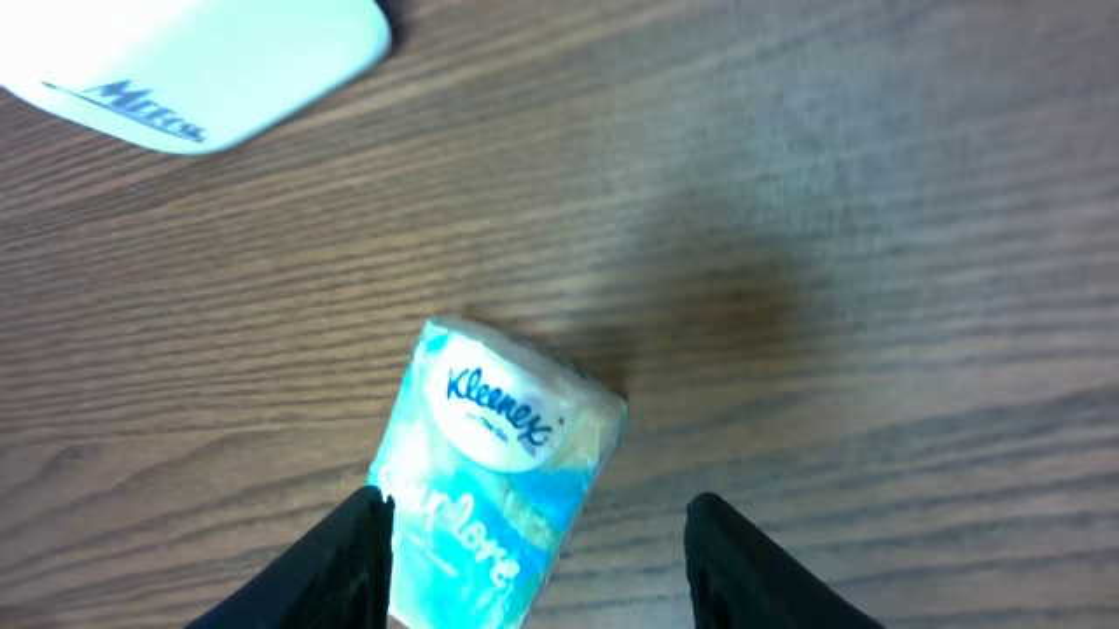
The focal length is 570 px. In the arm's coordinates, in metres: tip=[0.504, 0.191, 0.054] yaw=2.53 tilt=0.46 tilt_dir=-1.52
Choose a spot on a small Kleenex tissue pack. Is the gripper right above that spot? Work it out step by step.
Small Kleenex tissue pack: at (502, 434)
Going straight down, the gripper lands at: (602, 451)
Gap right in the picture: about -0.021 m
Gap up in the picture: about 0.004 m
Picture right, in the arm's axes = (cos(yaw), sin(yaw)) = (cos(2.53), sin(2.53)) = (-0.819, 0.574)
Picture up, in the arm's axes = (-sin(yaw), cos(yaw)) = (-0.574, -0.819)
Move = gap right * picture right + gap up * picture up = -0.021 * (-0.819, 0.574) + 0.004 * (-0.574, -0.819) = (0.015, -0.015) m
New position = tip + move = (0.504, 0.191) + (0.015, -0.015) = (0.519, 0.176) m
Length of the move = sqrt(0.015^2 + (-0.015)^2) = 0.021 m
Lined up (within 0.02 m)? 0.021 >= 0.02, so no
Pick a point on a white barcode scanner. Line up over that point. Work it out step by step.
White barcode scanner: at (177, 72)
Going straight down, the gripper lands at: (602, 451)
Gap right in the picture: about -0.109 m
Gap up in the picture: about 0.092 m
Picture right, in the arm's axes = (cos(yaw), sin(yaw)) = (cos(2.53), sin(2.53)) = (-0.819, 0.574)
Picture up, in the arm's axes = (-sin(yaw), cos(yaw)) = (-0.574, -0.819)
Move = gap right * picture right + gap up * picture up = -0.109 * (-0.819, 0.574) + 0.092 * (-0.574, -0.819) = (0.036, -0.138) m
New position = tip + move = (0.504, 0.191) + (0.036, -0.138) = (0.540, 0.053) m
Length of the move = sqrt(0.036^2 + (-0.138)^2) = 0.143 m
Lined up before moving (within 0.02 m)? 0.143 >= 0.02, so no
